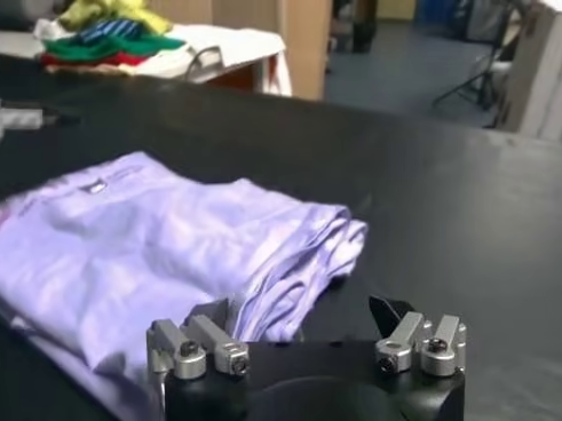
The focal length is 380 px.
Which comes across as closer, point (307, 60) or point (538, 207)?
point (538, 207)

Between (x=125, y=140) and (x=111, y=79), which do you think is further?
(x=111, y=79)

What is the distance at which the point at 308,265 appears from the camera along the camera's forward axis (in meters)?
0.251

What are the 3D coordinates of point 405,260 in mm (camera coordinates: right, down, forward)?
(100, 40, 299)

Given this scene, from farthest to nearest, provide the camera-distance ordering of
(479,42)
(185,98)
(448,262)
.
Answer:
(479,42)
(185,98)
(448,262)

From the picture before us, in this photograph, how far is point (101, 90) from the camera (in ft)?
2.276

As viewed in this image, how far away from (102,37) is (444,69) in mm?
4013

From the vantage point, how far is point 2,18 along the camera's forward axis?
1275 millimetres

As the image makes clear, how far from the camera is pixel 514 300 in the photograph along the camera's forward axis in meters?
0.262

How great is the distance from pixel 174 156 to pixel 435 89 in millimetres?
3474

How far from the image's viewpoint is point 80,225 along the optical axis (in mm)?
283

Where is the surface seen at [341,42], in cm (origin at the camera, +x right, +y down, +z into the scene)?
(77.9, -215.1, 485.4)

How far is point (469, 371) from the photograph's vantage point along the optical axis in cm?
21.6

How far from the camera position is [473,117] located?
2826 mm

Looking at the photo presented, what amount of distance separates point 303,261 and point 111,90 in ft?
1.987

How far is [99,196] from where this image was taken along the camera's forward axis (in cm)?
31.4

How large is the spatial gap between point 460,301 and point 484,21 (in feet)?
20.277
